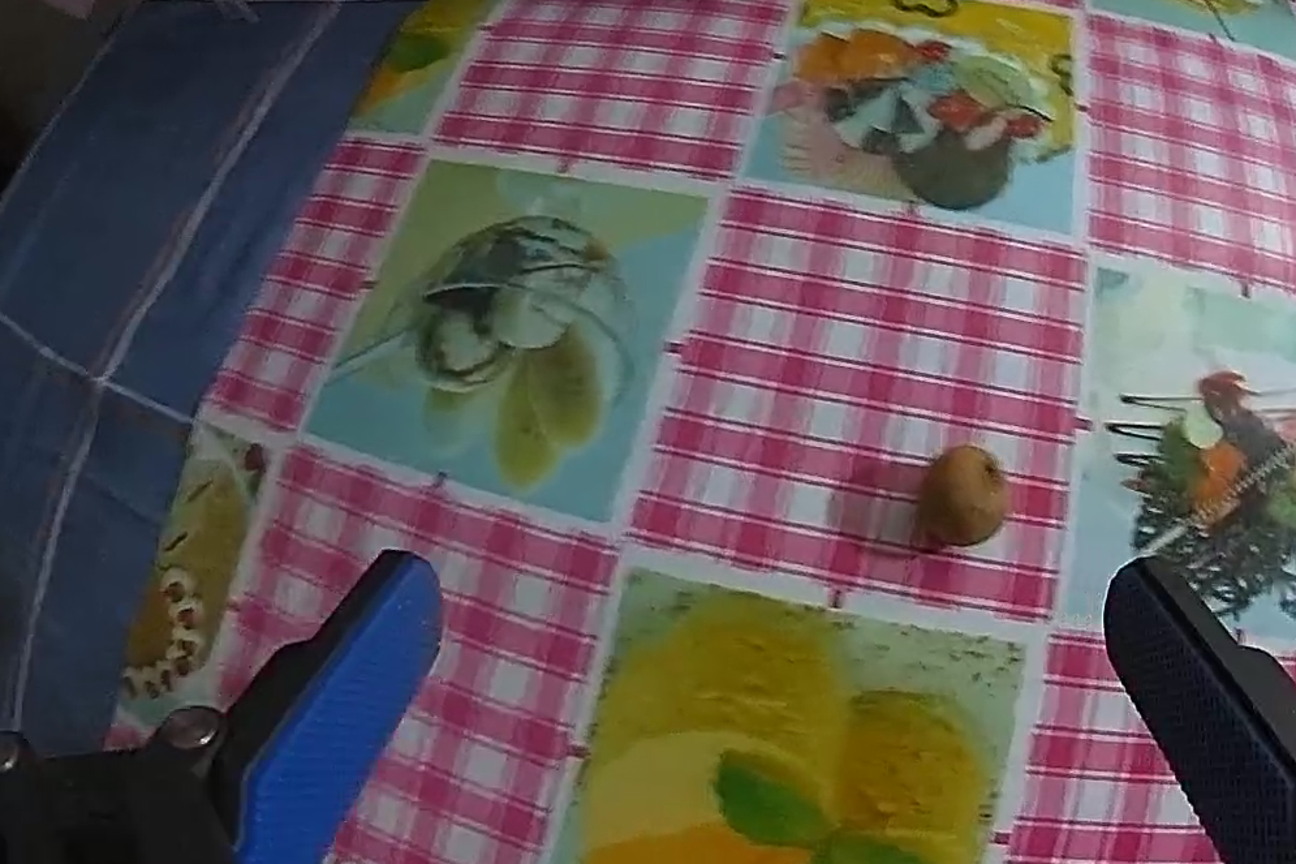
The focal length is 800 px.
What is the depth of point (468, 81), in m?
0.302
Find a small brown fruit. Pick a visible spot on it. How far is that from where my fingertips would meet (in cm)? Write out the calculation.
Where the fingertips would meet: pixel (765, 531), depth: about 13.1 cm
Small brown fruit: pixel (965, 484), depth: about 20.0 cm
Forward = object depth - fingertip depth = 20.0 - 13.1 = 6.9 cm
Right of the fingertips: about 5.2 cm
Down from the fingertips: about 0.7 cm
Straight-line distance = sqrt(forward^2 + right^2 + down^2) = sqrt(6.9^2 + 5.2^2 + 0.7^2) = 8.7 cm
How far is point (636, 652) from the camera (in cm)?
20.6
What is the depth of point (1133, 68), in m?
0.289
